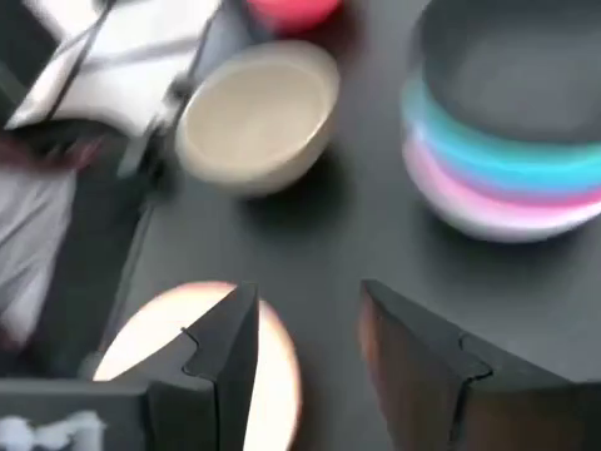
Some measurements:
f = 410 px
By my estimate, the surface at (392, 109) is 42.1 cm from the camera.
The picture puts the surface at (502, 79) at a depth of 28.4 cm.
From the lens, the surface at (157, 162) is about 45.4 cm away.
The depth at the surface at (405, 23) is 47.9 cm.
